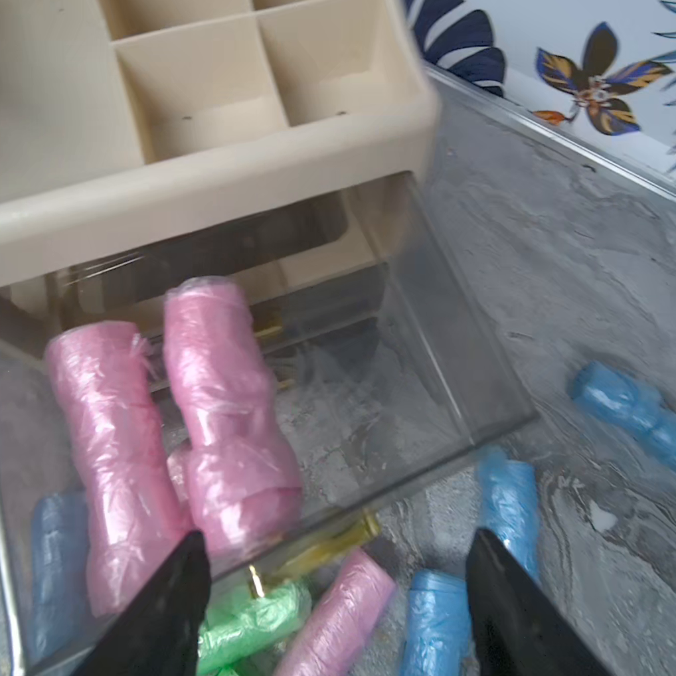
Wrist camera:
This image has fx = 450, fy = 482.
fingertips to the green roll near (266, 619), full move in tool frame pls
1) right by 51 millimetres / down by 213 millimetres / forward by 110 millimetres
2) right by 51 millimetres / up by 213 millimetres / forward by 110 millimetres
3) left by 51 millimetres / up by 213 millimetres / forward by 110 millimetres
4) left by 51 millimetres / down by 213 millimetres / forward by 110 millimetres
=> 4
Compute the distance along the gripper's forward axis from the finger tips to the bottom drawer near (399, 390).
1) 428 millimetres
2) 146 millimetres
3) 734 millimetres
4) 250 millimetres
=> 4
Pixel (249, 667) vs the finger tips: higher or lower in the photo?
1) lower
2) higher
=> 1
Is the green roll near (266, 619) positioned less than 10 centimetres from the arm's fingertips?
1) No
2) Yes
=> 1
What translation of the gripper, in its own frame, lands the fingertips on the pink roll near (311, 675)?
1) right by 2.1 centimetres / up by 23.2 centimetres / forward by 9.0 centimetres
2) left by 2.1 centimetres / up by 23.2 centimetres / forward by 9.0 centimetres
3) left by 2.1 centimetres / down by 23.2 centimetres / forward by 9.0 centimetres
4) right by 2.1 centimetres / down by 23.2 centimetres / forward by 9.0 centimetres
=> 3
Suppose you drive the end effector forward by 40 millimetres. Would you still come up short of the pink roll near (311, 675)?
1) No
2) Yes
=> 2
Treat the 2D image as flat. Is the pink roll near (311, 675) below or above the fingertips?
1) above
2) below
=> 2
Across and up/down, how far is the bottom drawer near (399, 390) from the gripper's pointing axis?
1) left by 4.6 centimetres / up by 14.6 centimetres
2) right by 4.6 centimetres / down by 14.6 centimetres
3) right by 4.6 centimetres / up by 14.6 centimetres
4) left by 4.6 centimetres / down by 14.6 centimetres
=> 2
